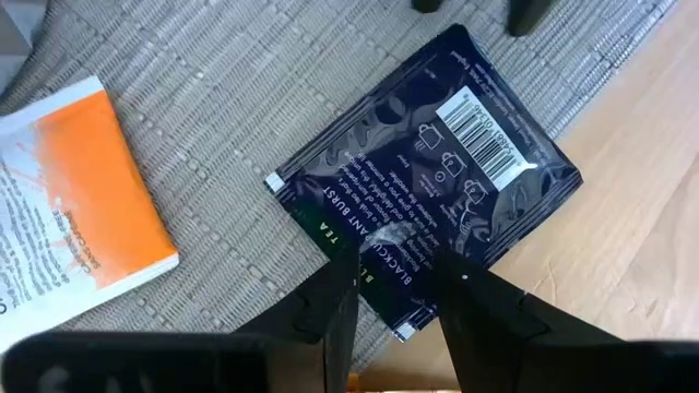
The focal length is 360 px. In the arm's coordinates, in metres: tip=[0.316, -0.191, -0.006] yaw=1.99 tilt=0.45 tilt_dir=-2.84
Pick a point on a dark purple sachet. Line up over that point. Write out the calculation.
Dark purple sachet: pixel (430, 223)
Where the gripper would land: (385, 261)
Error right in the image ≈ 0.012 m
Error up in the image ≈ 0.011 m
Image right, in the arm's axes = (cos(yaw), sin(yaw)) = (cos(1.99), sin(1.99)) = (-0.407, 0.913)
Image up, in the arm's axes = (-sin(yaw), cos(yaw)) = (-0.913, -0.407)
Move = error right · image right + error up · image up = 0.012 · (-0.407, 0.913) + 0.011 · (-0.913, -0.407) = (-0.015, 0.006) m
Goal = tip + move = (0.316, -0.191) + (-0.015, 0.006) = (0.301, -0.185) m
Length of the move = √((-0.015)² + 0.006²) = 0.016 m
Lined up to begin with (within 0.02 m)? 0.016 < 0.02, so yes
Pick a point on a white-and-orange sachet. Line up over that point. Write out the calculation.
White-and-orange sachet: pixel (75, 207)
Where the gripper would land: (385, 261)
Error right in the image ≈ -0.087 m
Error up in the image ≈ 0.016 m
Image right, in the arm's axes = (cos(yaw), sin(yaw)) = (cos(1.99), sin(1.99)) = (-0.407, 0.913)
Image up, in the arm's axes = (-sin(yaw), cos(yaw)) = (-0.913, -0.407)
Move = error right · image right + error up · image up = -0.087 · (-0.407, 0.913) + 0.016 · (-0.913, -0.407) = (0.021, -0.086) m
Goal = tip + move = (0.316, -0.191) + (0.021, -0.086) = (0.337, -0.277) m
Length of the move = √(0.021² + (-0.086)²) = 0.089 m
Lined up to begin with (within 0.02 m)? 0.089 ≥ 0.02, so no
